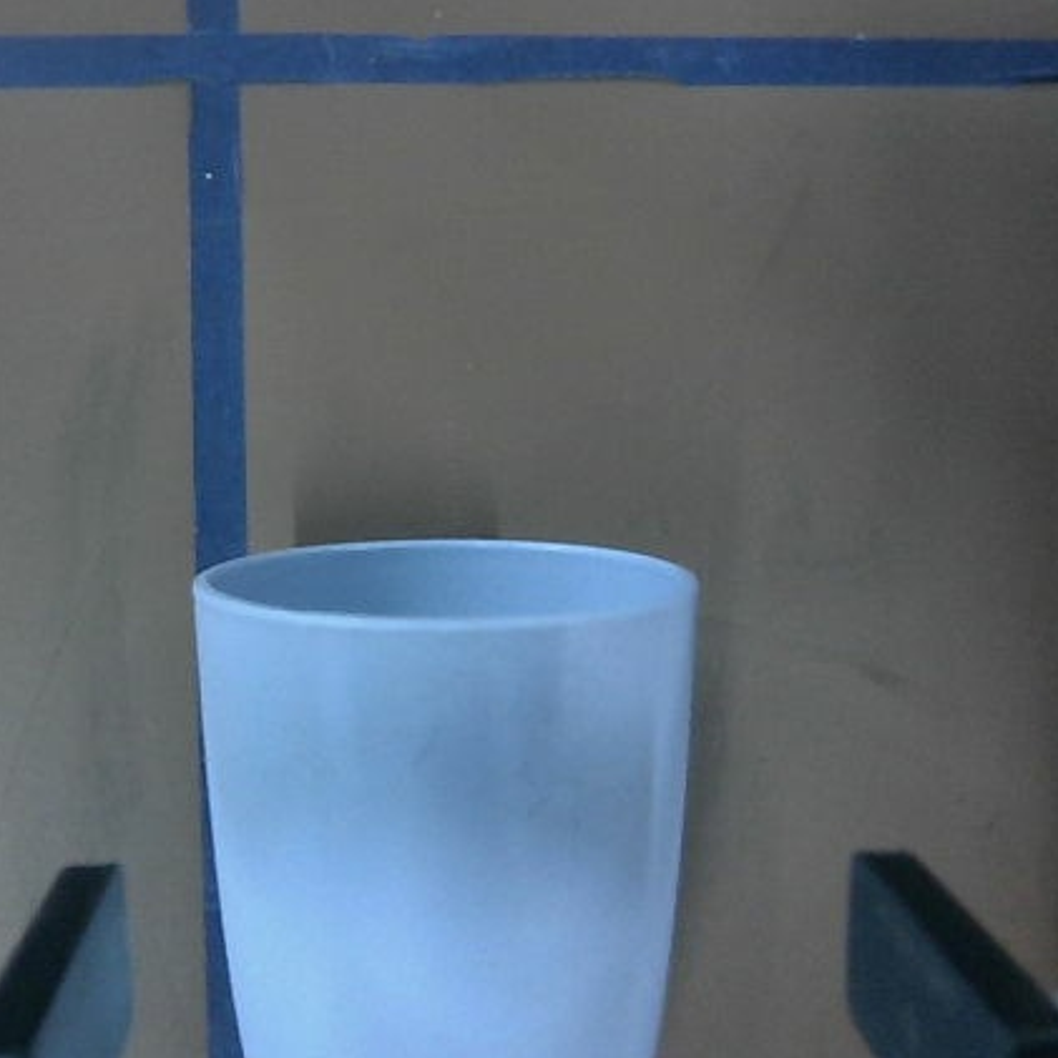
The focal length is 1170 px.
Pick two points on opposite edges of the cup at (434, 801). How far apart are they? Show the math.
Physical span ≈ 7.0 cm
Opposite edges: (209, 801), (682, 801)
Span in pixels = 682 - 209 = 473 px
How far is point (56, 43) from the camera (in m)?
0.221
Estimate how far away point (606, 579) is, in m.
0.209
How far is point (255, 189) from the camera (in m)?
0.224
